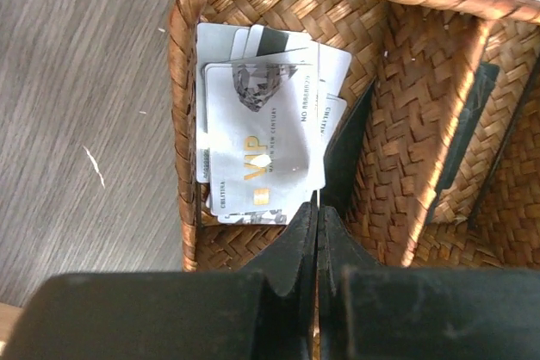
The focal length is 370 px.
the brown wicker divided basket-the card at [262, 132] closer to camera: brown wicker divided basket
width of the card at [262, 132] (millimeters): 55
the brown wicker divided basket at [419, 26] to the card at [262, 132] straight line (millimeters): 91
